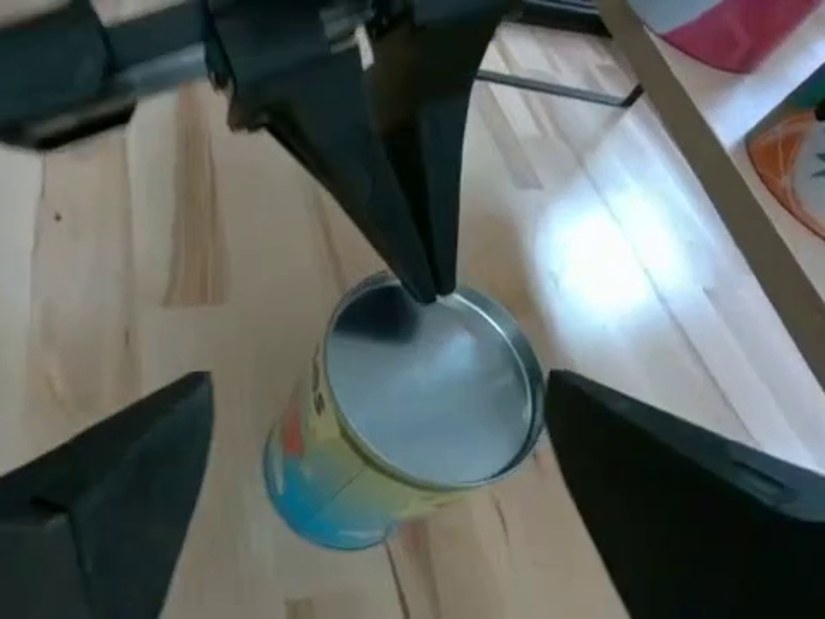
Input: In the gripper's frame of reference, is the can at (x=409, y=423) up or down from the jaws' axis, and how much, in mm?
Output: down: 26
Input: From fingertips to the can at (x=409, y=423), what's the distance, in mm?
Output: 44
